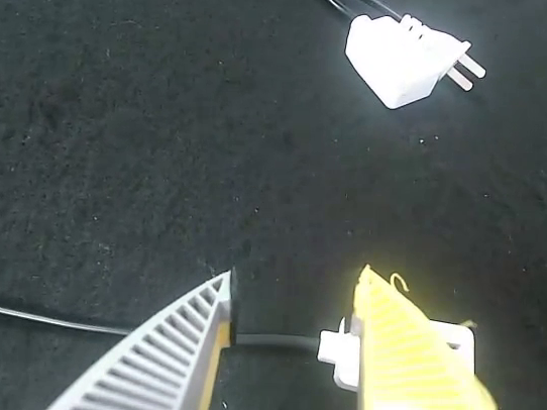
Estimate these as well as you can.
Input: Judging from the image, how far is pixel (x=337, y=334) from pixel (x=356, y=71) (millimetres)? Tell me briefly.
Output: They're about 149 mm apart.
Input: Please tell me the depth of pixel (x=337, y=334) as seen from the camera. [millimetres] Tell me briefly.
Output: 176 mm.
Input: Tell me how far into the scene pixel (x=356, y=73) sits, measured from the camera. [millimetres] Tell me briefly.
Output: Around 255 mm.
